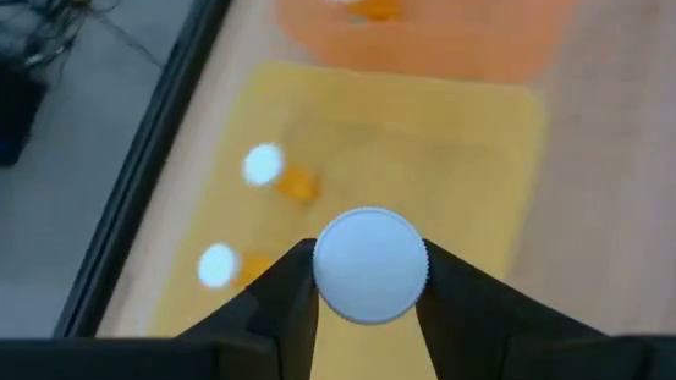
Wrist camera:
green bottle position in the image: not in view
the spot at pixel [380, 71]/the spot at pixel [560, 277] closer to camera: spot at pixel [560, 277]
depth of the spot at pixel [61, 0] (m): 2.083
